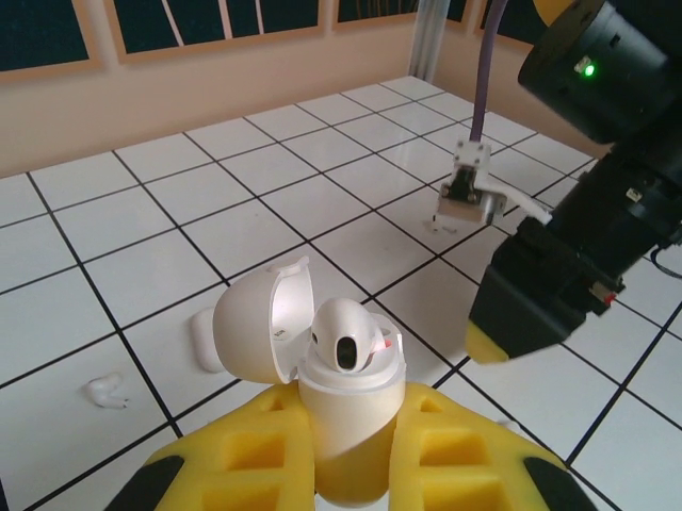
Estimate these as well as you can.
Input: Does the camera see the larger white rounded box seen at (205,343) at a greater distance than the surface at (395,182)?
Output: No.
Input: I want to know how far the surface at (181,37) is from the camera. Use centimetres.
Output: 55.0 centimetres from the camera.
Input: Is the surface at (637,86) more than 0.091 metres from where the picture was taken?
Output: Yes.
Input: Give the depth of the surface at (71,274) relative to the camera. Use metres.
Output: 0.392 metres from the camera.
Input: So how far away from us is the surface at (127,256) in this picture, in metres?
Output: Maybe 0.416 metres.
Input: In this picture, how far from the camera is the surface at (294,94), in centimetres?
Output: It's roughly 72.4 centimetres from the lens.
